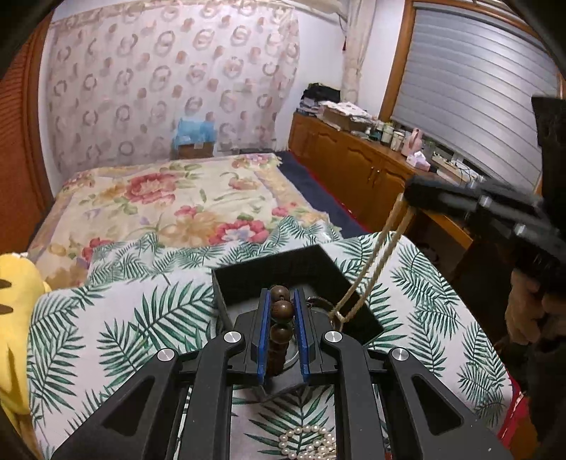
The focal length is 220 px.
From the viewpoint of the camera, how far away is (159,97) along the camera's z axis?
1.275 meters

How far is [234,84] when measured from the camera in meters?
1.507

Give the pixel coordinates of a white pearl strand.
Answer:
(308,442)

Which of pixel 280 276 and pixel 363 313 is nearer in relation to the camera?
pixel 363 313

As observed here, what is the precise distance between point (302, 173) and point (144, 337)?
3.908 ft

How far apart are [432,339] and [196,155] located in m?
1.781

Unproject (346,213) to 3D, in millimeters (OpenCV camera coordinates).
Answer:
(304, -132, 1000)

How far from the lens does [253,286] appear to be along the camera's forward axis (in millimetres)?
234

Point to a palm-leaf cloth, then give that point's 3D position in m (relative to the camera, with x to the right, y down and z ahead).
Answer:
(142, 318), at (-0.155, 0.086, 0.193)

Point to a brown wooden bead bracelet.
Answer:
(281, 310)

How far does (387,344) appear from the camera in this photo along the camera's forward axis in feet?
0.744

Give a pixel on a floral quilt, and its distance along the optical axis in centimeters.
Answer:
[177, 201], 83.0 centimeters

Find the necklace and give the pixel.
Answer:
(375, 262)

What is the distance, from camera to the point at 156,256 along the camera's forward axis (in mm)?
576

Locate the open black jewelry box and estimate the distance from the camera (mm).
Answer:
(269, 272), 235 mm

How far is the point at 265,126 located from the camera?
1885 mm

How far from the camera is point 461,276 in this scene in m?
0.683

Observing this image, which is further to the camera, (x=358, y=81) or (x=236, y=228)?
(x=358, y=81)

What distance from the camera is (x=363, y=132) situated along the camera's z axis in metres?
1.487

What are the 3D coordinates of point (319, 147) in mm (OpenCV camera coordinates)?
(319, -818, 1771)

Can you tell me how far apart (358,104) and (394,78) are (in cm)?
47.6

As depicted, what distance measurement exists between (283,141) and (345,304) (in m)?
2.200

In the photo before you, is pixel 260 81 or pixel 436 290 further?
pixel 260 81
